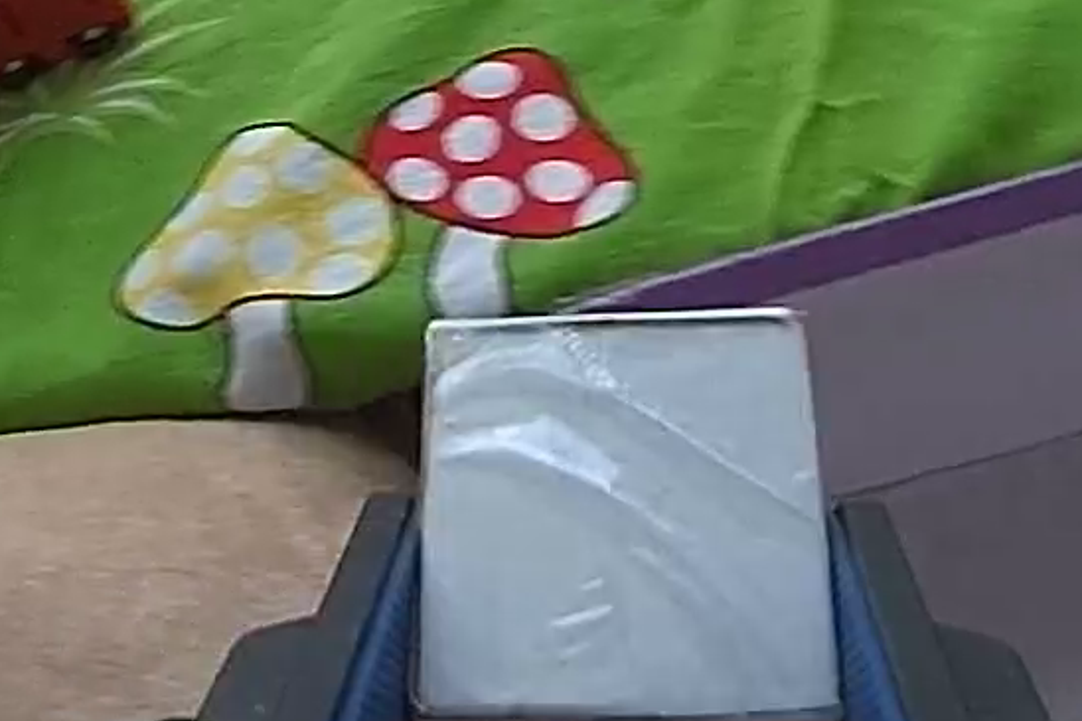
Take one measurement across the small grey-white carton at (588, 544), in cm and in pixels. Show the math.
Physical size ≈ 3.8 cm
Edges: (423, 547), (824, 542)
Apparent size = √((824 − 423)² + (547 − 542)²) = 401 px
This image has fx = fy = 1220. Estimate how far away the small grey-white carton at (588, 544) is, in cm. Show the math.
Depth = focal length × physical size ÷ apparent size = 1220 × 3.8 ÷ 401 = 11.6 cm
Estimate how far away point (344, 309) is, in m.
0.237
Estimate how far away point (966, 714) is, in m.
0.086
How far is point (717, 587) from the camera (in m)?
0.109
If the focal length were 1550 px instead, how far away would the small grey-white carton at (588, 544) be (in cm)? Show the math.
Depth = focal length × physical size ÷ apparent size = 1550 × 3.8 ÷ 401 = 14.7 cm
